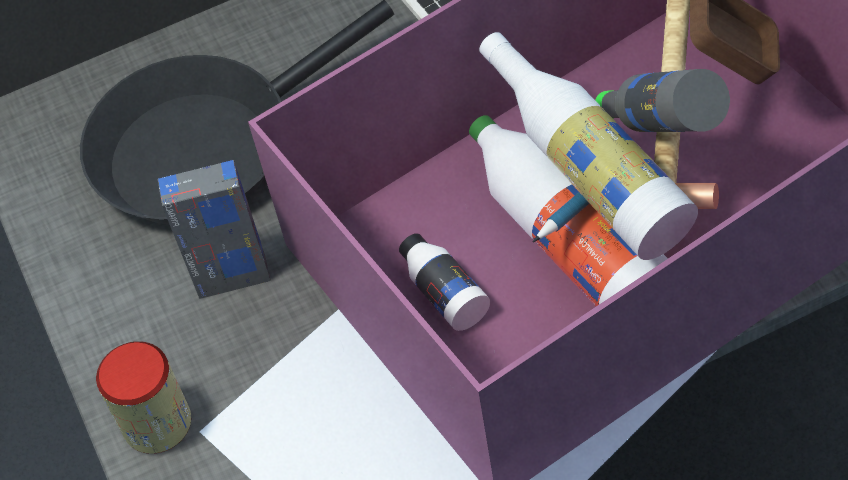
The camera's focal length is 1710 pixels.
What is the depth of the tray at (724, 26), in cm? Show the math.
Actual size ≈ 11.4 cm
Endpoints: (690, 6), (779, 60)
Size in pixels = √((779 − 690)² + (60 − 6)²) = 104 px
Distance from the camera = focal length × actual size / size in pixels = 1710 × 11.4 / 104 = 187.4 cm
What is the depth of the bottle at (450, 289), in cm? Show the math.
Actual size ≈ 12.0 cm
Endpoints: (406, 239), (478, 321)
Size in pixels = √((478 − 406)² + (321 − 239)²) = 109 px
Distance from the camera = focal length × actual size / size in pixels = 1710 × 12.0 / 109 = 188.3 cm
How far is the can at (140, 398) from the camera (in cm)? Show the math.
Actual size ≈ 7.1 cm
Endpoints: (111, 413), (176, 381)
Size in pixels = √((176 − 111)² + (413 − 381)²) = 72 px
Distance from the camera = focal length × actual size / size in pixels = 1710 × 7.1 / 72 = 168.6 cm
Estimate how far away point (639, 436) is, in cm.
273.7
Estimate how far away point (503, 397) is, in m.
1.554
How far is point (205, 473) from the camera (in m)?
1.752
